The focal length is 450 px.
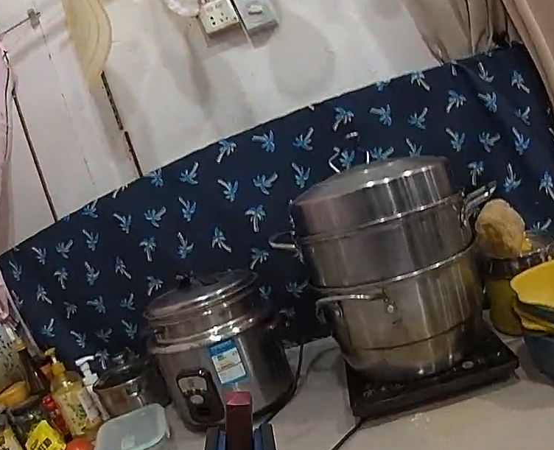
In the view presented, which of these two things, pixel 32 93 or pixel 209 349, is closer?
pixel 209 349

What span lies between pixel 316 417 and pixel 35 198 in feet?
3.19

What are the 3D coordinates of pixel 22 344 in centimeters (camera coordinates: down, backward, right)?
(26.0, -93.8, -60.5)

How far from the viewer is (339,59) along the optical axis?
42.97 inches

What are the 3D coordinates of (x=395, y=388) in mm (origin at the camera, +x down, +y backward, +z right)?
(246, -661, 188)

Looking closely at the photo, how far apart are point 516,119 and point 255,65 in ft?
2.04

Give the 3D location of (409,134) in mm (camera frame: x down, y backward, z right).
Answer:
(-210, -978, 291)

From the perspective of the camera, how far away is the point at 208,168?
101.5 centimetres

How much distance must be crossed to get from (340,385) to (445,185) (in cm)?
42.6

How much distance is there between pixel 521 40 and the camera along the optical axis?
891 mm

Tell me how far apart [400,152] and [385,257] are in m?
0.42

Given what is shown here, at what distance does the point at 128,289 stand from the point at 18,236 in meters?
0.42

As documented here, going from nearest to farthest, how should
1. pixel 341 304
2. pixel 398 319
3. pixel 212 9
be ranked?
pixel 398 319, pixel 341 304, pixel 212 9

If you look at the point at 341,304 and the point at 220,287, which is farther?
the point at 220,287

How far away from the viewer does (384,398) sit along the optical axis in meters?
0.65

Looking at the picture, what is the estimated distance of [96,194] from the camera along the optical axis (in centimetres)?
116.2

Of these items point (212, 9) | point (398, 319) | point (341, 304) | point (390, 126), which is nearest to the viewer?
point (398, 319)

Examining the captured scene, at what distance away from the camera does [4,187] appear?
1.15m

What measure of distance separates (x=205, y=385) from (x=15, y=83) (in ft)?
3.41

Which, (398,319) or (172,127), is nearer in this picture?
(398,319)

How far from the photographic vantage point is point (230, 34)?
3.618 ft

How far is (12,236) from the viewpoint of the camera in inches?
46.68

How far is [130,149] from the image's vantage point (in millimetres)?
1145
